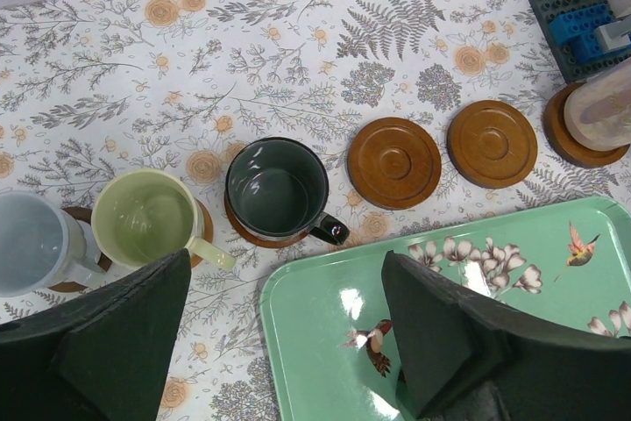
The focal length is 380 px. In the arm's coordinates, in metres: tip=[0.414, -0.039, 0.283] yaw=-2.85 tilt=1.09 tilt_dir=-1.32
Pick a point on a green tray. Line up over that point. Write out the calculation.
Green tray: at (323, 296)
Where the gripper would land: (269, 282)
Offset right in the image ≈ 0.060 m
Offset up in the image ≈ -0.014 m
Image right, in the arm's axes = (cos(yaw), sin(yaw)) = (cos(-2.85), sin(-2.85)) = (-0.958, -0.287)
Image up, in the arm's axes = (-sin(yaw), cos(yaw)) = (0.287, -0.958)
Move = offset right · image right + offset up · image up = 0.060 · (-0.958, -0.287) + (-0.014) · (0.287, -0.958) = (-0.061, -0.004) m
Goal = tip + move = (0.414, -0.039) + (-0.061, -0.004) = (0.353, -0.043) m
Length of the move = √((-0.061)² + (-0.004)²) = 0.061 m
Lined up before moving (within 0.02 m)? 0.061 ≥ 0.02, so no
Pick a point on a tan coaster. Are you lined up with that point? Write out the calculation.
Tan coaster: at (393, 164)
Where the gripper would land: (269, 282)
Offset right in the image ≈ 0.142 m
Offset up in the image ≈ 0.136 m
Image right, in the arm's axes = (cos(yaw), sin(yaw)) = (cos(-2.85), sin(-2.85)) = (-0.958, -0.287)
Image up, in the arm's axes = (-sin(yaw), cos(yaw)) = (0.287, -0.958)
Move = offset right · image right + offset up · image up = 0.142 · (-0.958, -0.287) + 0.136 · (0.287, -0.958) = (-0.097, -0.171) m
Goal = tip + move = (0.414, -0.039) + (-0.097, -0.171) = (0.317, -0.210) m
Length of the move = √((-0.097)² + (-0.171)²) = 0.197 m
Lined up (within 0.02 m)? 0.197 ≥ 0.02, so no
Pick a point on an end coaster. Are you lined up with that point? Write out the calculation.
End coaster: at (492, 139)
Where the gripper would land: (269, 282)
Offset right in the image ≈ 0.267 m
Offset up in the image ≈ 0.172 m
Image right, in the arm's axes = (cos(yaw), sin(yaw)) = (cos(-2.85), sin(-2.85)) = (-0.958, -0.287)
Image up, in the arm's axes = (-sin(yaw), cos(yaw)) = (0.287, -0.958)
Move = offset right · image right + offset up · image up = 0.267 · (-0.958, -0.287) + 0.172 · (0.287, -0.958) = (-0.206, -0.241) m
Goal = tip + move = (0.414, -0.039) + (-0.206, -0.241) = (0.208, -0.280) m
Length of the move = √((-0.206)² + (-0.241)²) = 0.317 m
Lined up (within 0.02 m)? 0.317 ≥ 0.02, so no
